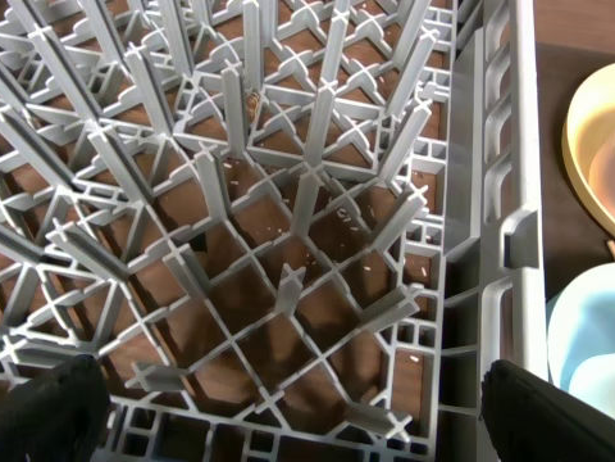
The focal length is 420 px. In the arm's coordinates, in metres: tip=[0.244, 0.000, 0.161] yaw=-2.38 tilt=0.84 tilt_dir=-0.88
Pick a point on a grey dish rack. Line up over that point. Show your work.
Grey dish rack: pixel (167, 55)
Where the gripper would land: (269, 390)
Error right in the image ≈ -0.086 m
Error up in the image ≈ 0.236 m
Image right, in the arm's axes = (cos(yaw), sin(yaw)) = (cos(-2.38), sin(-2.38)) = (-0.724, -0.690)
Image up, in the arm's axes = (-sin(yaw), cos(yaw)) = (0.690, -0.724)
Move = error right × image right + error up × image up = -0.086 × (-0.724, -0.690) + 0.236 × (0.690, -0.724) = (0.225, -0.112) m
New position = tip + move = (0.244, 0.000) + (0.225, -0.112) = (0.469, -0.112) m
Length of the move = √(0.225² + (-0.112)²) = 0.251 m
Already lined up (within 0.02 m)? 0.251 ≥ 0.02, so no
